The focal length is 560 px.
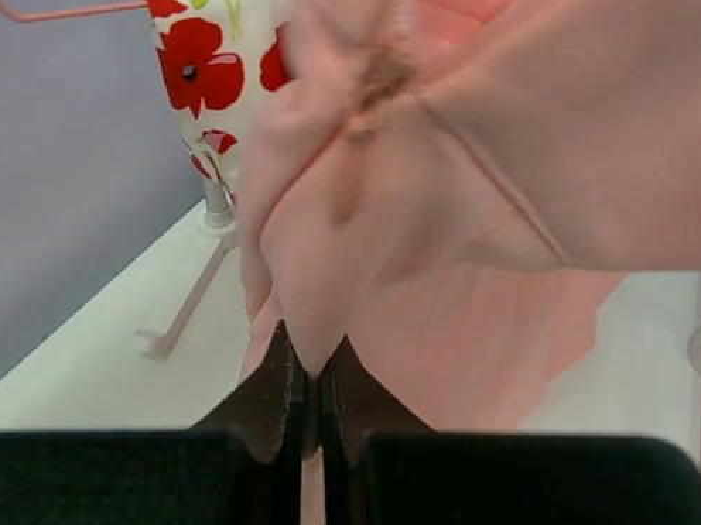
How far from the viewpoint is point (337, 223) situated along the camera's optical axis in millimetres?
115

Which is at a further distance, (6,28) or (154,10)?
(6,28)

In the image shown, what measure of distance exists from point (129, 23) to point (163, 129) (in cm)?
13.0

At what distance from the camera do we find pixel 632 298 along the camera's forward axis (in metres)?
0.58

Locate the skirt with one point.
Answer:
(469, 160)

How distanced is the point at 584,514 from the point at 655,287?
2.098 feet

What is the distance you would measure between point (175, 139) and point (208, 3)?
337 millimetres

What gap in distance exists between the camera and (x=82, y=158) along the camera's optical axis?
0.57 metres

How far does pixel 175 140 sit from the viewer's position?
676 millimetres

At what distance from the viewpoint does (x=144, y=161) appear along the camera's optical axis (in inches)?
25.39

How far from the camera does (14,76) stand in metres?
0.47

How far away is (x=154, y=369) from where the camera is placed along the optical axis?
535 millimetres

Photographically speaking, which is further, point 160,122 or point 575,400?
point 160,122

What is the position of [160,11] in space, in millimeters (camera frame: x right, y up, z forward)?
(-124, 163, 351)

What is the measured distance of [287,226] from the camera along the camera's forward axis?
118 millimetres

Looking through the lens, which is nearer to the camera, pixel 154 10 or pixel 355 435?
pixel 355 435

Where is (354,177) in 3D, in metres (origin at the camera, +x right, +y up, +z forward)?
(0.001, 0.018, 0.115)

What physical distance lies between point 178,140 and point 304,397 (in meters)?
0.64
